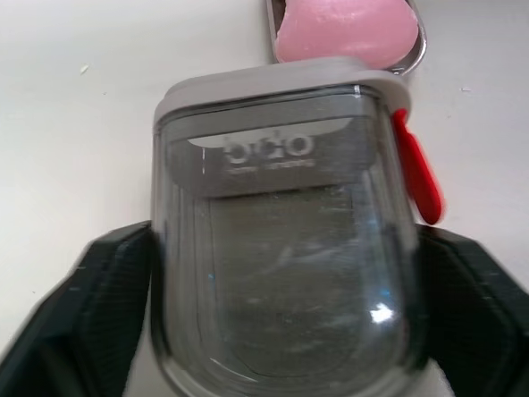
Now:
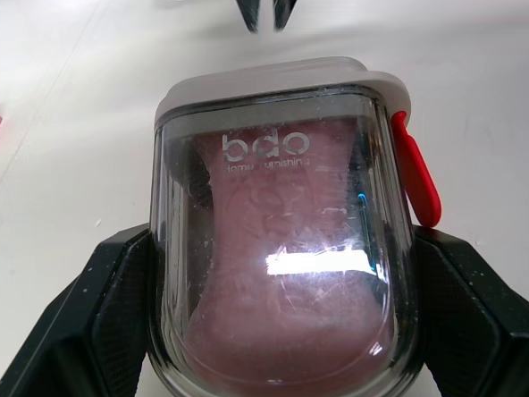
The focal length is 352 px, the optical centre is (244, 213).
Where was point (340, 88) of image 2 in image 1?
moved
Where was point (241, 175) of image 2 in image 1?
moved
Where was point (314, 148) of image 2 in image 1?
moved
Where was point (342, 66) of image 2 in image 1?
moved
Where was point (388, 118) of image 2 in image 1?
on the gripper
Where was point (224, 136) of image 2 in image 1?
moved
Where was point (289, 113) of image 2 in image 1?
moved
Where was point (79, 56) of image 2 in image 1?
out of view
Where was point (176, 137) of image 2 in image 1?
moved
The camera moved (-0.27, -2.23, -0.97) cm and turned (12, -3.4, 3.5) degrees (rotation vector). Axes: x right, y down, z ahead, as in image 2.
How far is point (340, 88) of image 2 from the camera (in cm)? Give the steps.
Same point in image 1: it moved, so can't triangulate
Depth ≈ 8.9 cm
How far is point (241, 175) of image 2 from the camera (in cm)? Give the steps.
Same point in image 1: it moved, so can't triangulate
Depth ≈ 8.7 cm
